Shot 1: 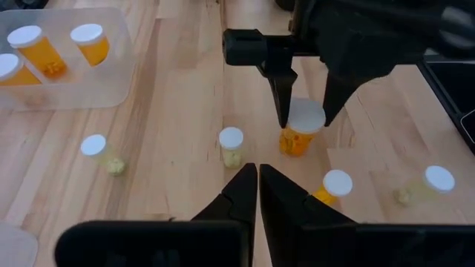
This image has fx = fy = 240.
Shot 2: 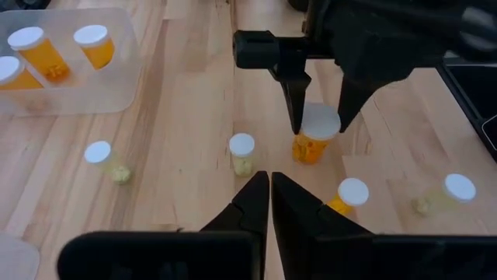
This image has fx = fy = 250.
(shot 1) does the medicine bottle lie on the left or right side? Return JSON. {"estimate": "left"}
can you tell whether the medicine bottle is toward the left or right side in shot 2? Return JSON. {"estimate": "left"}
